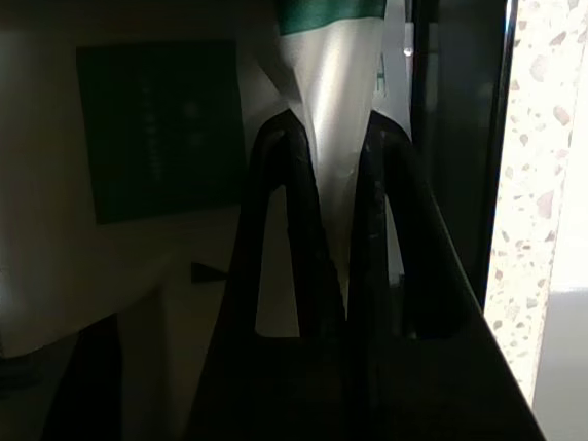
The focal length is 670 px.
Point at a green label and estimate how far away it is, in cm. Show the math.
Location: (161, 98)
Edge pixels: (86, 136), (240, 120)
Span in the image = √((240 − 86)² + (136 − 120)²) = 155 px
Real span ≈ 2.8 cm
Depth = focal length × real span ÷ span in the image = 670 × 2.8 ÷ 155 = 12.1 cm
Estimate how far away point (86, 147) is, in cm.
12.2
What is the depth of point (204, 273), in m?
0.136
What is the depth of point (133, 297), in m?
0.134
